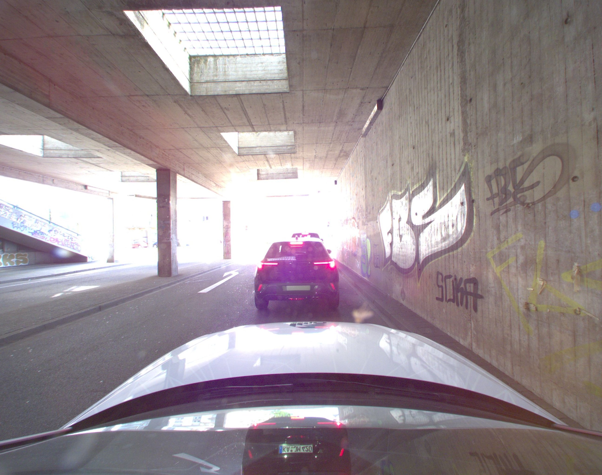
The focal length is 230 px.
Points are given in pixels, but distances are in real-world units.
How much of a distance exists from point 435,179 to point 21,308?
8.58 meters

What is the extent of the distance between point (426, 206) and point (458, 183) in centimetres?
81

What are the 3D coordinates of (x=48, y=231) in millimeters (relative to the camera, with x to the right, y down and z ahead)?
(-15040, -249, 13198)

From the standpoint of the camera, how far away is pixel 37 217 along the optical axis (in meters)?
14.3

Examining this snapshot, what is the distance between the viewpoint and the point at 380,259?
20.0 feet

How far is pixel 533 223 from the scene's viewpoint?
2.02 meters

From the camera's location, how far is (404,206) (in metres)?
4.61

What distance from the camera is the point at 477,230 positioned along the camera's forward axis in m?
2.68

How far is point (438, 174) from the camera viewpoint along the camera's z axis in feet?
11.1

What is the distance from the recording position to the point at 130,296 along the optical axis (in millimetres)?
5730

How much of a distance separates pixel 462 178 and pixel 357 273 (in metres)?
6.19

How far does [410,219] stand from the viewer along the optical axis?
4324 mm

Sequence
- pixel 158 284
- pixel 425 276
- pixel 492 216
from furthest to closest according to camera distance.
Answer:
pixel 158 284 → pixel 425 276 → pixel 492 216

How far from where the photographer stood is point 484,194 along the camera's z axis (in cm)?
255

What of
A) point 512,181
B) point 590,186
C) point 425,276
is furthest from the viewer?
point 425,276

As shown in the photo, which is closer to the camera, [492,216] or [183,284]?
[492,216]

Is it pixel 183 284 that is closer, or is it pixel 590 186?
pixel 590 186

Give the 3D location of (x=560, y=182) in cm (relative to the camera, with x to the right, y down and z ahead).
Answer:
(205, -43, 181)

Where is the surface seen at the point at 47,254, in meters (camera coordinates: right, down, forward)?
(-16.88, 1.20, 14.77)

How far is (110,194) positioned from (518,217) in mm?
20561

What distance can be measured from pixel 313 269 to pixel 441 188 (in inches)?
100

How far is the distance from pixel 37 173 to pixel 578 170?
17872 millimetres

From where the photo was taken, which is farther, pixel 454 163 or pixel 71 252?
pixel 71 252
